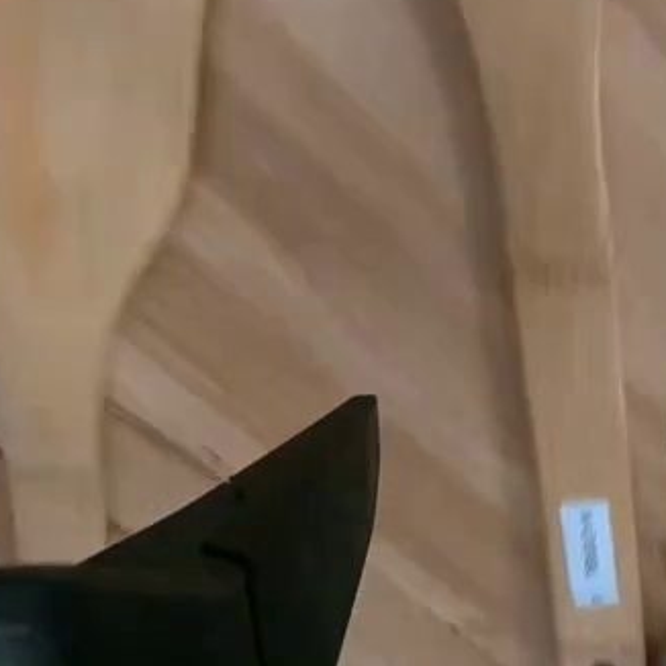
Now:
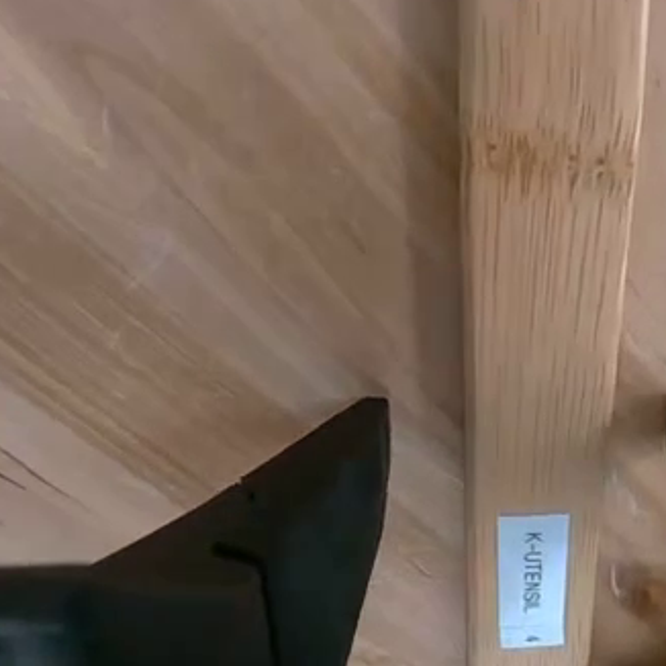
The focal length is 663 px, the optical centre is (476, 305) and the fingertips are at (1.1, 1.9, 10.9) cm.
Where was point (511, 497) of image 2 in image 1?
[567, 488]
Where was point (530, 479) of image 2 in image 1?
[578, 474]
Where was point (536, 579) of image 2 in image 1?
[592, 552]
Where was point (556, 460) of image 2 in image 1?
[594, 458]
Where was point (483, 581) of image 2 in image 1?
[555, 554]
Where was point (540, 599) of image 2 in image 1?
[597, 568]
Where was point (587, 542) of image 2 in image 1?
[625, 523]
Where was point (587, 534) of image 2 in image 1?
[624, 516]
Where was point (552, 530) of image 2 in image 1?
[598, 514]
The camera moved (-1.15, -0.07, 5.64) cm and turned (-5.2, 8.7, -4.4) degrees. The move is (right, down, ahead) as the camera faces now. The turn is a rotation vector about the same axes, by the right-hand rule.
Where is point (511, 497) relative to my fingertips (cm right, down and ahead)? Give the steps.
In image 1: (567, 488)
Lens distortion: small
Without the rotation = (567, 488) rotated by (5.2, -8.7, 4.4) degrees = (453, 426)
Disparity in y = 426 − 497 = -71 px
Pixels from centre = 426 − 305 = 121 px
Depth = (focal length × move down − pixels from centre × move ahead) / disparity = (663 × (-0.07) − 121 × 5.64) / (-71) = (-46.41 − 682.44) / (-71) = -728.85 / (-71) = 10.3 cm
Right of the camera = (x − centre x) × depth / focal length = (511 − 476) × 10.3 / 663 = 0.5 cm
Down from the camera = (y − centre y) × depth / focal length = (497 − 305) × 10.3 / 663 = 3.0 cm
Offset = (right, down, depth) − fingertips = (0.5, 3.0, 10.3) − (1.1, 1.9, 10.9) = (-0.6, 1.1, -0.6) cm
Would closing now pinch that exact spot? yes
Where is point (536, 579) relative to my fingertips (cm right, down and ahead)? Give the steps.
In image 1: (592, 552)
Lens distortion: small
Without the rotation = (592, 552) rotated by (5.2, -8.7, 4.4) degrees = (472, 487)
Disparity in y = 487 − 579 = -92 px
Pixels from centre = 487 − 305 = 182 px
Depth = (focal length × move down − pixels from centre × move ahead) / disparity = (663 × (-0.07) − 182 × 5.64) / (-92) = (-46.41 − 1026.48) / (-92) = -1072.89 / (-92) = 11.7 cm
Right of the camera = (x − centre x) × depth / focal length = (536 − 476) × 11.7 / 663 = 1.1 cm
Down from the camera = (y − centre y) × depth / focal length = (579 − 305) × 11.7 / 663 = 4.8 cm
Offset = (right, down, depth) − fingertips = (1.1, 4.8, 11.7) − (1.1, 1.9, 10.9) = (0.0, 2.9, 0.8) cm
Would closing now pinch that exact spot? no
